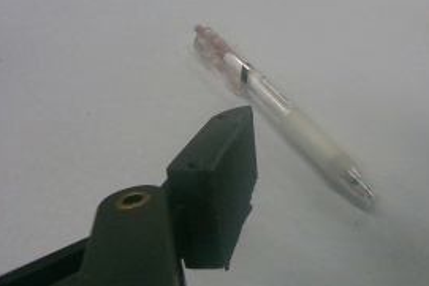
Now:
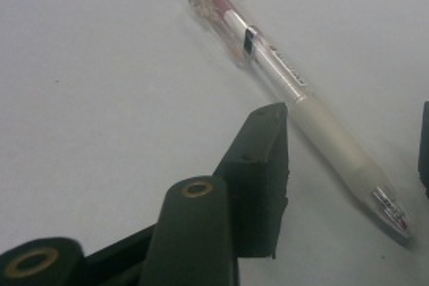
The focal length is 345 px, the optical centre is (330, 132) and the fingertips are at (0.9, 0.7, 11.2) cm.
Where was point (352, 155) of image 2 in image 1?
[327, 149]
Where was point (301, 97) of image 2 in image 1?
[287, 111]
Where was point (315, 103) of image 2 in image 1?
[297, 114]
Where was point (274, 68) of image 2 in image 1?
[265, 92]
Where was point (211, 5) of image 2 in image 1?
[213, 50]
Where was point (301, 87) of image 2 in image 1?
[286, 104]
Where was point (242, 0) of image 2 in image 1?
[238, 46]
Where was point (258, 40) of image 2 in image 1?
[252, 73]
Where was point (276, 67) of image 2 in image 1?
[267, 91]
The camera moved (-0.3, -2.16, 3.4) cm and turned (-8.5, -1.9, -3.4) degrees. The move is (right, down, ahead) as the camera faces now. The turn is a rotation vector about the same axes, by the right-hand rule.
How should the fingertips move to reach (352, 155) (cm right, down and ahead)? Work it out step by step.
Same point in image 1: (327, 149)
Lens distortion: small
Without the rotation = (327, 149) rotated by (8.5, 1.9, 3.4) degrees = (339, 98)
Disparity in y = 98 - 155 = -57 px
Pixels from centre = 98 - 132 = -34 px
Depth = (focal length · move down - pixels from centre · move ahead) / disparity = (345 · (-2.16) - (-34) · 3.4) / (-57) = (-745.2 - (-115.6)) / (-57) = -629.6 / (-57) = 11.0 cm
Right of the camera = (x - centre x) · depth / focal length = (352 - 330) · 11.0 / 345 = 0.7 cm
Down from the camera = (y - centre y) · depth / focal length = (155 - 132) · 11.0 / 345 = 0.7 cm
Offset = (right, down, depth) - fingertips = (0.7, 0.7, 11.0) - (0.9, 0.7, 11.2) = (-0.2, 0.0, -0.2) cm
Between the fingers? yes
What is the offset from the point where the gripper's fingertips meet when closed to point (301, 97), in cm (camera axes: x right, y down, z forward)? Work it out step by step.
Same point in image 1: (287, 111)
Lens distortion: small
Without the rotation = (287, 111) rotated by (8.5, 1.9, 3.4) degrees = (301, 57)
Disparity in y = 57 - 97 = -40 px
Pixels from centre = 57 - 132 = -75 px
Depth = (focal length · move down - pixels from centre · move ahead) / disparity = (345 · (-2.16) - (-75) · 3.4) / (-40) = (-745.2 - (-255)) / (-40) = -490.2 / (-40) = 12.3 cm
Right of the camera = (x - centre x) · depth / focal length = (301 - 330) · 12.3 / 345 = -1.0 cm
Down from the camera = (y - centre y) · depth / focal length = (97 - 132) · 12.3 / 345 = -1.2 cm
Offset = (right, down, depth) - fingertips = (-1.0, -1.2, 12.3) - (0.9, 0.7, 11.2) = (-1.9, -1.9, 1.1) cm
Between the fingers? no
